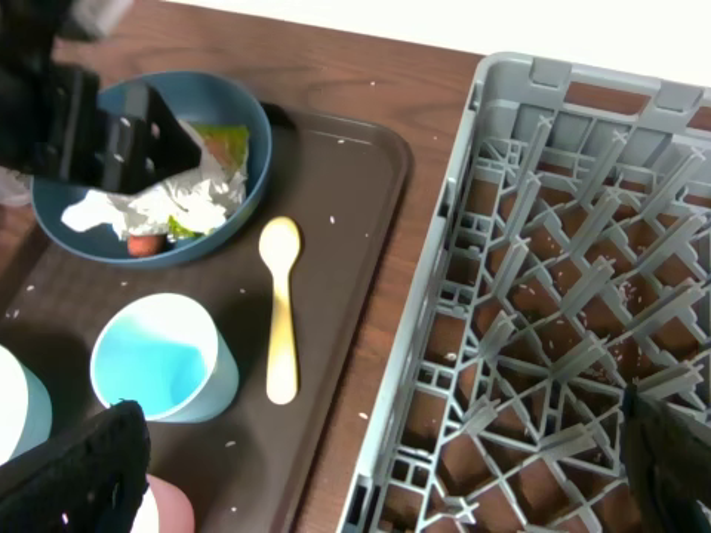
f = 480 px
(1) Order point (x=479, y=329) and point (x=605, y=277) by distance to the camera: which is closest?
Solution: point (x=605, y=277)
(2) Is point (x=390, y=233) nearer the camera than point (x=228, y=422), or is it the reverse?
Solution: point (x=228, y=422)
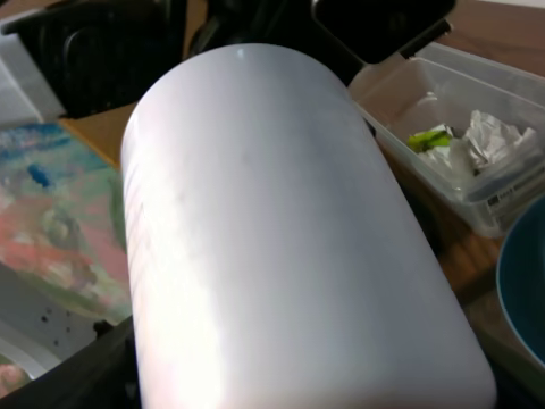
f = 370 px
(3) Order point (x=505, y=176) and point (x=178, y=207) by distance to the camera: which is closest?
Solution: point (x=178, y=207)
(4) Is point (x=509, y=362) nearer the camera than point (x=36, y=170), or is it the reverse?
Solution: point (x=509, y=362)
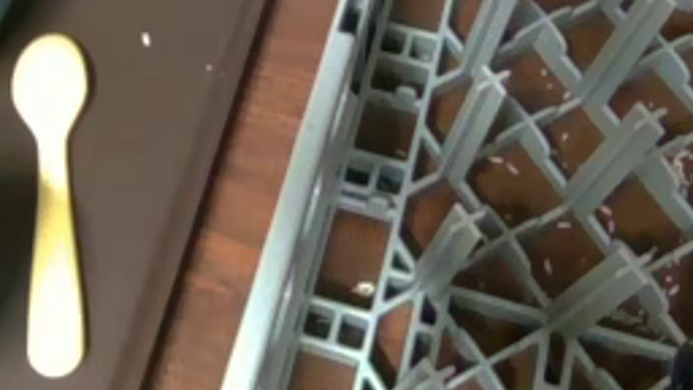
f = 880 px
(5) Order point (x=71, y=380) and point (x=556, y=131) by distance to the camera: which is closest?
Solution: point (x=71, y=380)
